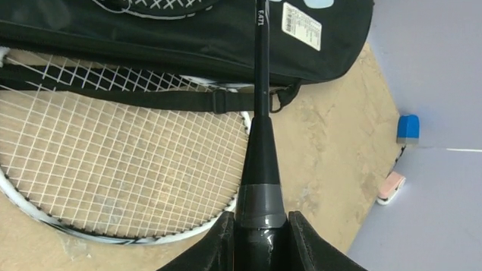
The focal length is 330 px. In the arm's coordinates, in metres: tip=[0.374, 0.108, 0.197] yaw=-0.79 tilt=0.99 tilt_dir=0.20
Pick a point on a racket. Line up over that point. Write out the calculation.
Racket: at (118, 171)
Going straight down, the gripper lands at: (128, 180)
Offset right in the picture ~ -0.009 m
Offset up in the picture ~ 0.008 m
Picture right, in the arm's axes = (cos(yaw), sin(yaw)) = (cos(-0.79), sin(-0.79)) = (0.704, -0.710)
Picture up, in the arm's axes = (-sin(yaw), cos(yaw)) = (0.710, 0.704)
Move = offset right * picture right + offset up * picture up = -0.009 * (0.704, -0.710) + 0.008 * (0.710, 0.704) = (-0.001, 0.012) m
Target = tip + move = (0.374, 0.108) + (-0.001, 0.012) = (0.373, 0.120) m
Length of the move = sqrt((-0.001)**2 + 0.012**2) = 0.012 m
Lined up to begin with (within 0.02 m)? 0.012 < 0.02, so yes
